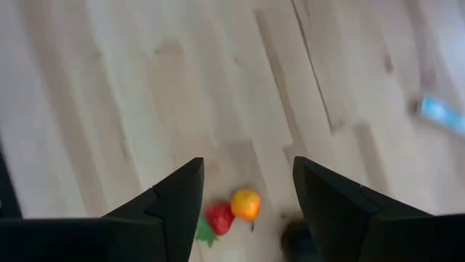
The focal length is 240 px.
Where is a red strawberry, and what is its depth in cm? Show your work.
Position in the image: (220, 217)
Endpoints: (214, 205), (227, 232)
Apparent size = sqrt((227 - 214)^2 + (232 - 205)^2) = 30 px
True size ≈ 3.0 cm
Distance = focal length * true size / apparent size = 240 * 3.0 / 30 = 24.0 cm
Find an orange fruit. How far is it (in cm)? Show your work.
Position in the image: (245, 201)
Endpoints: (241, 218), (250, 189)
Apparent size = sqrt((250 - 241)^2 + (218 - 189)^2) = 30 px
True size ≈ 3.0 cm
Distance = focal length * true size / apparent size = 240 * 3.0 / 30 = 24.0 cm
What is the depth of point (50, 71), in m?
0.27
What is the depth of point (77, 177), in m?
0.27
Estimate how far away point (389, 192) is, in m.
0.26
